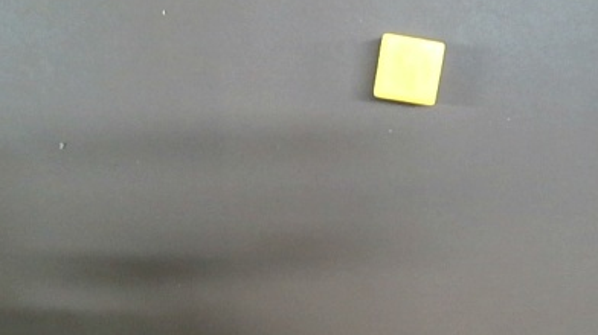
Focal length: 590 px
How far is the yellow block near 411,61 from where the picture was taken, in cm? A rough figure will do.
47 cm

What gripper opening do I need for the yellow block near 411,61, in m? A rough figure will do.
0.05 m

